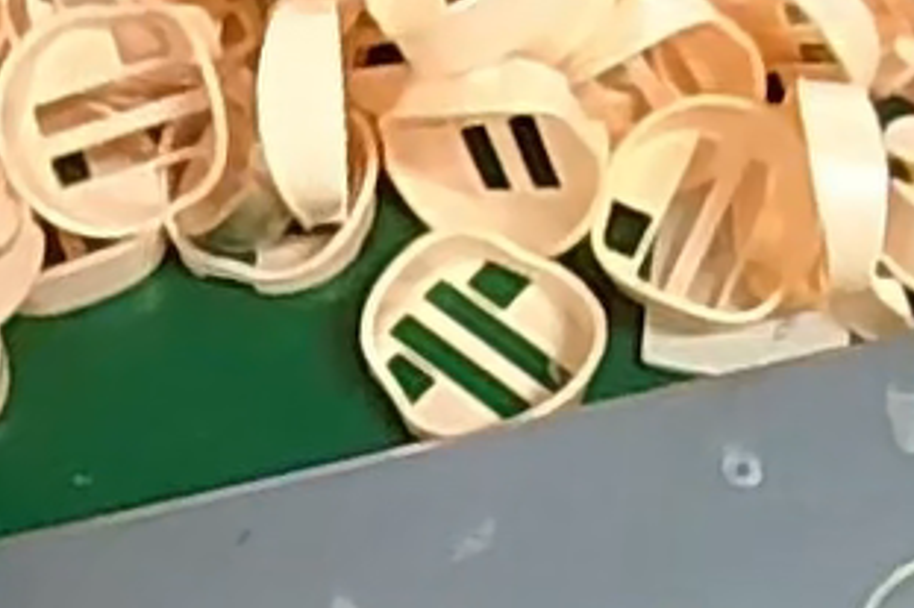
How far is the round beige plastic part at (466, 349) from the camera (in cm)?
44.9
